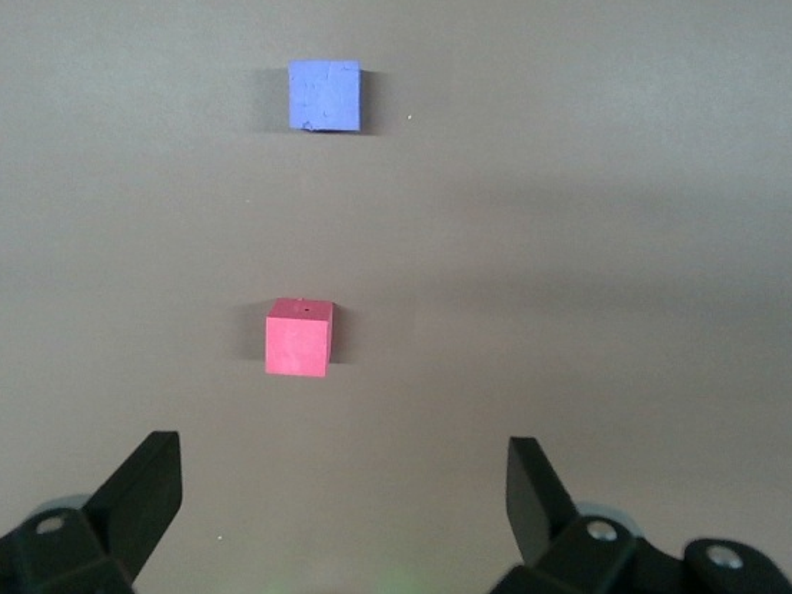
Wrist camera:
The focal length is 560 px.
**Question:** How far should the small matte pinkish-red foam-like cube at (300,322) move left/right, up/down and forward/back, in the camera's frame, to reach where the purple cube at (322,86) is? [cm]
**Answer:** Right: 2.7 centimetres; up: 21.4 centimetres; back: 4.7 centimetres

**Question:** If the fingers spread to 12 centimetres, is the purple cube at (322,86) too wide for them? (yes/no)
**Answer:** No

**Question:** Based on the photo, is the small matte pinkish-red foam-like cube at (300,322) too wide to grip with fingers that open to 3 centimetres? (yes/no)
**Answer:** Yes

